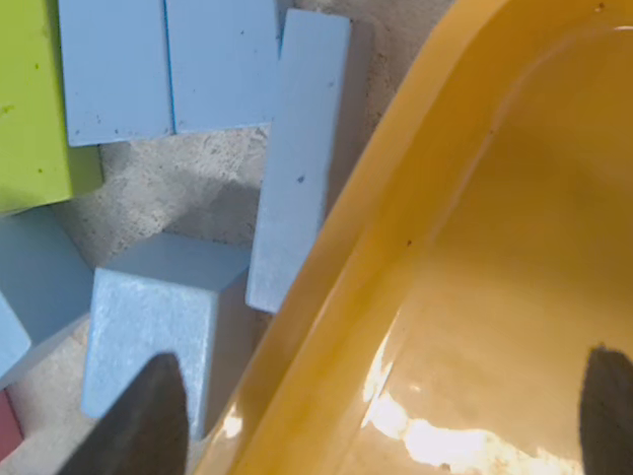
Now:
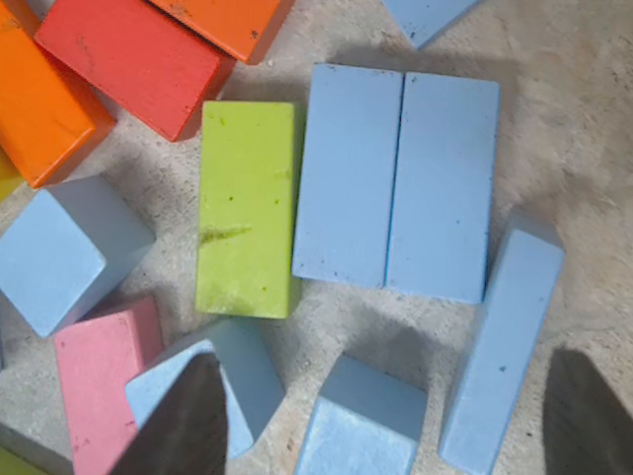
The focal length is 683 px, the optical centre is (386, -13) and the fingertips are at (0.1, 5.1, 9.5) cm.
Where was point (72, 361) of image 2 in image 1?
out of view
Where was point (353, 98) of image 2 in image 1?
out of view
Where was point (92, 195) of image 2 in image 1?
out of view
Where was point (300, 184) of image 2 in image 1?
[61, 39]
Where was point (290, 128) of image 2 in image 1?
out of view
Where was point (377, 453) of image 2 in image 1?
[173, 317]
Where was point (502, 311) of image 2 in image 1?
[286, 109]
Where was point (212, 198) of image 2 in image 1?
out of view
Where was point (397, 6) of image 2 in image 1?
out of view
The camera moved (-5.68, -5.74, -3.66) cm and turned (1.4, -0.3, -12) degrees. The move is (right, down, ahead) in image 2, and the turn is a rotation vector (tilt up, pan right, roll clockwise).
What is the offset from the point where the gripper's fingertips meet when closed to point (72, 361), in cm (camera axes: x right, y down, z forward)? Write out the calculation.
Same point in image 1: out of view, so can't triangulate
Depth ~ 21.5 cm
Right of the camera ~ -9.9 cm
Down from the camera ~ 10.9 cm
From the fingertips = (right, down, depth) - fingertips = (-9.9, 10.9, 21.5) - (0.1, 5.1, 9.5) = (-10.0, 5.8, 12.0) cm
Would the fingertips close on that exact spot? no
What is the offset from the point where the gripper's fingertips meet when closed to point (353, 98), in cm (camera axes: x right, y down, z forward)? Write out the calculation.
Same point in image 1: out of view, so can't triangulate
Depth ~ 21.1 cm
Right of the camera ~ -1.0 cm
Down from the camera ~ 3.2 cm
From the fingertips = (right, down, depth) - fingertips = (-1.0, 3.2, 21.1) - (0.1, 5.1, 9.5) = (-1.1, -1.9, 11.6) cm
Would the fingertips close on that exact spot? no
